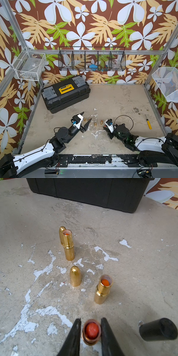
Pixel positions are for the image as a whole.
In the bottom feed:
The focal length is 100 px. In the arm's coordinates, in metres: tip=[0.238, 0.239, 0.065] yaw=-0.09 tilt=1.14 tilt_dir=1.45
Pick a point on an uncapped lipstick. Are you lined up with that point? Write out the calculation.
Uncapped lipstick: at (91, 330)
Going straight down, the gripper lands at: (90, 323)
Gap right in the picture: about 0.001 m
Gap up in the picture: about -0.006 m
Picture right, in the arm's axes = (cos(yaw), sin(yaw)) = (cos(-0.09), sin(-0.09)) = (0.996, -0.090)
Picture up, in the arm's axes = (-sin(yaw), cos(yaw)) = (0.090, 0.996)
Move = gap right * picture right + gap up * picture up = 0.001 * (0.996, -0.090) + (-0.006) * (0.090, 0.996) = (0.000, -0.006) m
Target = tip + move = (0.238, 0.239) + (0.000, -0.006) = (0.238, 0.233) m
Distance to move = sqrt(0.000^2 + (-0.006)^2) = 0.006 m
Lined up (within 0.02 m)? 0.006 < 0.02, so yes
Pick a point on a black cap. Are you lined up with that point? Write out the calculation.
Black cap: at (158, 330)
Going straight down, the gripper lands at: (90, 323)
Gap right in the picture: about 0.078 m
Gap up in the picture: about -0.001 m
Picture right, in the arm's axes = (cos(yaw), sin(yaw)) = (cos(-0.09), sin(-0.09)) = (0.996, -0.090)
Picture up, in the arm's axes = (-sin(yaw), cos(yaw)) = (0.090, 0.996)
Move = gap right * picture right + gap up * picture up = 0.078 * (0.996, -0.090) + (-0.001) * (0.090, 0.996) = (0.078, -0.008) m
Target = tip + move = (0.238, 0.239) + (0.078, -0.008) = (0.316, 0.231) m
Distance to move = sqrt(0.078^2 + (-0.008)^2) = 0.078 m
Lined up (within 0.02 m)? 0.078 >= 0.02, so no
